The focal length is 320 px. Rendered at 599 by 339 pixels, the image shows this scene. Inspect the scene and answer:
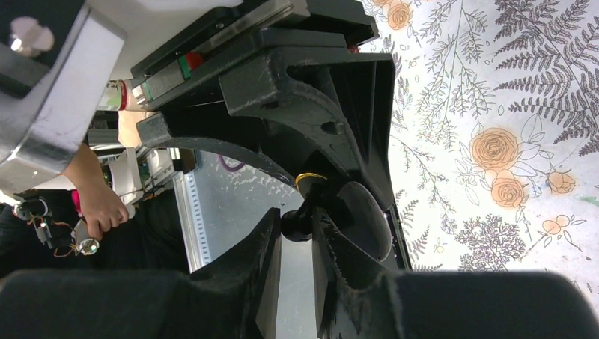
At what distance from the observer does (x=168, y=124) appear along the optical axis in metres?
0.12

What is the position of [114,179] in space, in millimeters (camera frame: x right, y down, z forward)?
(-550, 29, 952)

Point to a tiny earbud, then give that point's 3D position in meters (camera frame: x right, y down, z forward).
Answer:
(296, 223), at (-0.002, 0.024, 0.143)

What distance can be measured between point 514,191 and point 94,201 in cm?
83.1

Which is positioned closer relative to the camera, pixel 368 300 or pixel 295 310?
pixel 368 300

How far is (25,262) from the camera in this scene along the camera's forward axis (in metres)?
0.82

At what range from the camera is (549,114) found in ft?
0.88

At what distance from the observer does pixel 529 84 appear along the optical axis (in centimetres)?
27.6

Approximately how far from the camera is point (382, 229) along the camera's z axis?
0.14m

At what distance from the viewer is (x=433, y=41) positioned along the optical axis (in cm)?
33.1

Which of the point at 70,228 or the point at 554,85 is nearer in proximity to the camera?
the point at 554,85

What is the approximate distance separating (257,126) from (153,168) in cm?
82.2

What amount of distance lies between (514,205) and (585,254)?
60mm

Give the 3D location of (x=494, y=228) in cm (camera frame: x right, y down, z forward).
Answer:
(18.4, 5.6, 30.4)

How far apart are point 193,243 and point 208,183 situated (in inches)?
6.85

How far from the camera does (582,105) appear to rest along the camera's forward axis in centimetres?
25.3

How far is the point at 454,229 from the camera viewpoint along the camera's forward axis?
13.01 inches

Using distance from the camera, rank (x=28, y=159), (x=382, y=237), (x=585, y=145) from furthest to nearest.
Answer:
(x=585, y=145) → (x=382, y=237) → (x=28, y=159)
